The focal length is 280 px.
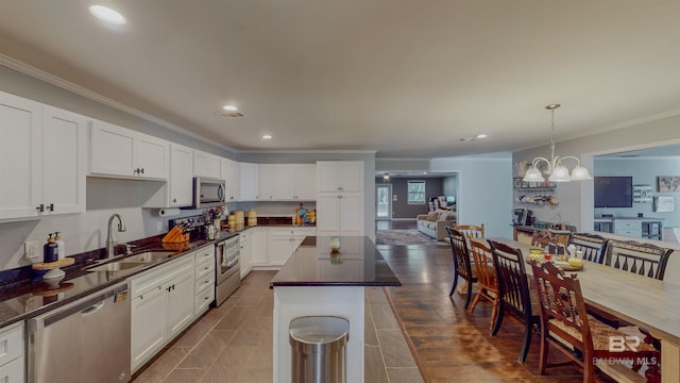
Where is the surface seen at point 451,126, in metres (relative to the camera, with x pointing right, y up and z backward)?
(1.48, 0.87, -3.78)

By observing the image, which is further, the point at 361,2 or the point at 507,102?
the point at 507,102

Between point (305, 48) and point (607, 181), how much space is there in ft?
23.3

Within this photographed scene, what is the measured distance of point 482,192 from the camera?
8008 millimetres

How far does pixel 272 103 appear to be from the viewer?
281cm

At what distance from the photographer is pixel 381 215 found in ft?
47.7

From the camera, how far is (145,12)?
1.39 meters

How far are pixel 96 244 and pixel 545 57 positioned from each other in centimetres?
396

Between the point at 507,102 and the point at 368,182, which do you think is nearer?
the point at 507,102

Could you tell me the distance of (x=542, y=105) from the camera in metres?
2.91

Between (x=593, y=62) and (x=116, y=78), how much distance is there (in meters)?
3.47

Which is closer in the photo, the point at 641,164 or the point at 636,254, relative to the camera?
the point at 636,254

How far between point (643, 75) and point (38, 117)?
14.1 feet

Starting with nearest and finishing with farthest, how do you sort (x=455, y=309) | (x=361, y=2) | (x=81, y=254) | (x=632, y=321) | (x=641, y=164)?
1. (x=361, y=2)
2. (x=632, y=321)
3. (x=81, y=254)
4. (x=455, y=309)
5. (x=641, y=164)

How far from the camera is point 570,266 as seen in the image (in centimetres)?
262

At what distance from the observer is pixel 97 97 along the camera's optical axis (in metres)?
2.58

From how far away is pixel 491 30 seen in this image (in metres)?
1.56

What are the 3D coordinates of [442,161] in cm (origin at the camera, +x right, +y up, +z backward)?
(287, 85, -795)

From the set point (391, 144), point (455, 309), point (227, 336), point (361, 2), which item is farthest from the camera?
point (391, 144)

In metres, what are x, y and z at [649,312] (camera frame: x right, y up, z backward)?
(1.87, -0.73, -1.72)

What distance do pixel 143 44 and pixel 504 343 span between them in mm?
3869

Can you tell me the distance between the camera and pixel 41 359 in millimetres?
1544

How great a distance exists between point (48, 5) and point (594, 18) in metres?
2.70
